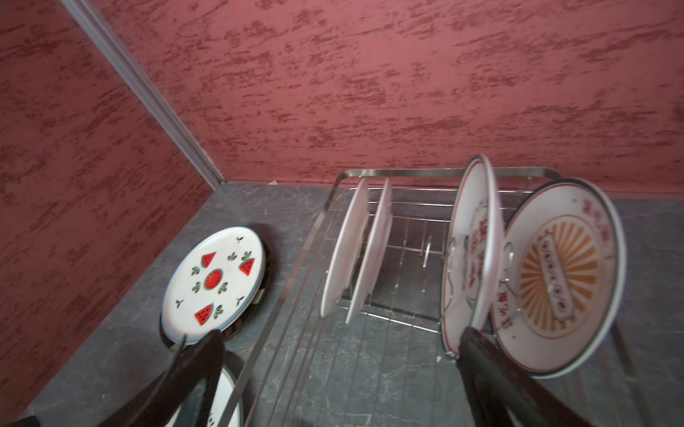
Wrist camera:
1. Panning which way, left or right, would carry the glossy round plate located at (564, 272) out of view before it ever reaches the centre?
left
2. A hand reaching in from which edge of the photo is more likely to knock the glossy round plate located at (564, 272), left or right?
right
